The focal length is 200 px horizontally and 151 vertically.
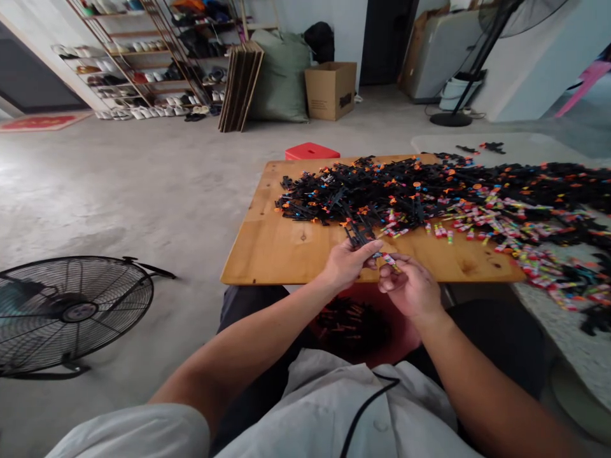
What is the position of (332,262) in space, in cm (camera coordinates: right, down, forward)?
(4.8, 7.9, 34.8)

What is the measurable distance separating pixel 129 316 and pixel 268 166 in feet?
3.57

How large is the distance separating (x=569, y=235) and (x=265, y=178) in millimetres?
952

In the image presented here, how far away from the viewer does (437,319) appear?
290 millimetres

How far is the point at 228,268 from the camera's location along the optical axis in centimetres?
51.9

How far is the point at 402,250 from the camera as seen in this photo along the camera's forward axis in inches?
19.19

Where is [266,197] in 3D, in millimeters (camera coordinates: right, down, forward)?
(-129, -141, 694)

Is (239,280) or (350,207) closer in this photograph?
(239,280)

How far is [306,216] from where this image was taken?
1.938 ft

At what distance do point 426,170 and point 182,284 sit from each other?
4.159ft

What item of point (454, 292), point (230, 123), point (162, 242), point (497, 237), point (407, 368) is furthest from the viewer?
point (230, 123)

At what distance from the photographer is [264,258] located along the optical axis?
521mm

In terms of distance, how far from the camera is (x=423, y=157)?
765 millimetres

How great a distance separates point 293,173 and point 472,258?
0.65m

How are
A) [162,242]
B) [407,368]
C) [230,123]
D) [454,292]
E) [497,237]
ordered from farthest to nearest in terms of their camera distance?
[230,123]
[162,242]
[454,292]
[497,237]
[407,368]

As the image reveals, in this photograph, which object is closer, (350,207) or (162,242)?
(350,207)

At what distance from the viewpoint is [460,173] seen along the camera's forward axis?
0.56 metres

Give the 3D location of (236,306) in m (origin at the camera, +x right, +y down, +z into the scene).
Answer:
(-0.153, 0.231, 0.463)

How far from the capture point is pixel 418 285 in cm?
30.5

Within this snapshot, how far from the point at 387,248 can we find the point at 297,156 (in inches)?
38.60

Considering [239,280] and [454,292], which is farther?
[454,292]

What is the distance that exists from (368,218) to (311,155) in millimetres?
859

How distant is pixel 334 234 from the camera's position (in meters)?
0.55
